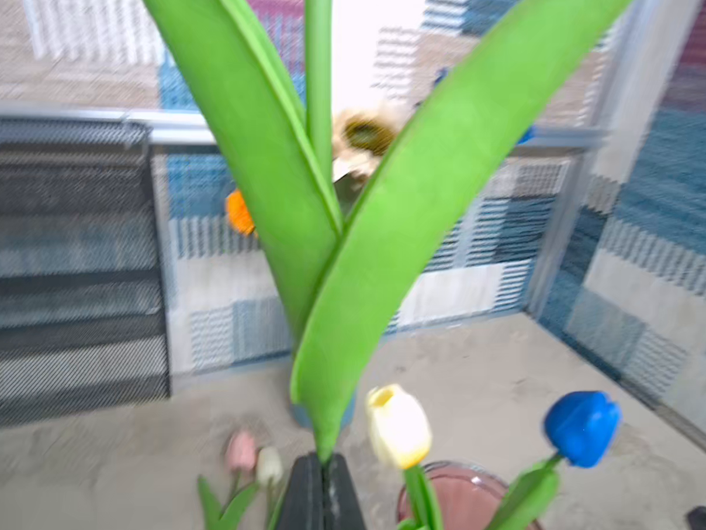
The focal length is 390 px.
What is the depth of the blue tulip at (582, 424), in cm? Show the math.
Actual size ≈ 4.2 cm
Edge pixels: (559, 452), (608, 396)
Size in the image = √((608 − 559)² + (452 − 396)²) = 74 px
Distance = focal length × actual size / size in the image = 390 × 4.2 / 74 = 22.1 cm
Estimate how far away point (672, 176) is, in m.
0.659
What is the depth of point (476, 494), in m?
0.292
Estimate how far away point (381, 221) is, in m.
0.073
